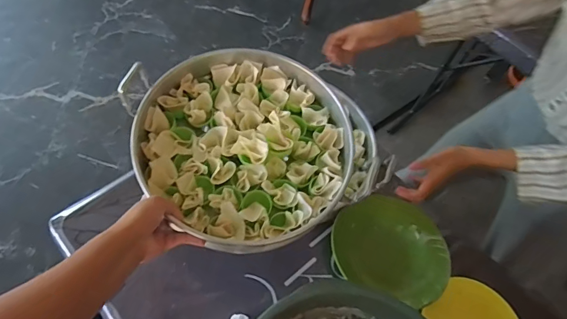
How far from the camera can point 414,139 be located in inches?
74.81

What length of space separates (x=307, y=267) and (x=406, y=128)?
130.0cm

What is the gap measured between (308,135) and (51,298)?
45.3 cm

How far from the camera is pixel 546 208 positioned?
999 millimetres

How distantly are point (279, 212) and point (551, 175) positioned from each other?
46.3 centimetres

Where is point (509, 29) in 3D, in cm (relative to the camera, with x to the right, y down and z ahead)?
(68.4, -39.7, 130.4)

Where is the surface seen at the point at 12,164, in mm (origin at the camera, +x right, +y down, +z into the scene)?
(-1068, 18, 1566)

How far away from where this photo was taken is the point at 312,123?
72.2 centimetres

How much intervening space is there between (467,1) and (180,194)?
0.67 metres

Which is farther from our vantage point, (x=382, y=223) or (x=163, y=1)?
(x=163, y=1)

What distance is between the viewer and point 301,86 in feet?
2.41

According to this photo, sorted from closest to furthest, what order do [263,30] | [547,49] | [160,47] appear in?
[547,49] → [160,47] → [263,30]

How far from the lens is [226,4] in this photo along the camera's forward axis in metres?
2.25

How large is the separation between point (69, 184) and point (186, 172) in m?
1.13

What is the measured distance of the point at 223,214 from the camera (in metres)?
0.62

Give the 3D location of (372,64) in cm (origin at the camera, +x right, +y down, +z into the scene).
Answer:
(46.7, -50.2, 222.2)

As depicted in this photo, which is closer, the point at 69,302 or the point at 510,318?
the point at 69,302

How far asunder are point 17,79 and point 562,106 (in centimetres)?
200.4

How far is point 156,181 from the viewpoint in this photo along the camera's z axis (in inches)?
24.63

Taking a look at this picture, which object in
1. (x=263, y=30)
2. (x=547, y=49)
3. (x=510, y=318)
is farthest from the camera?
(x=263, y=30)

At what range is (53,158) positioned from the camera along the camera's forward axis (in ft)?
5.19

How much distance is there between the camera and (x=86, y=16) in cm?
206.5

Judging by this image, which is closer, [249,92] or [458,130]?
[249,92]
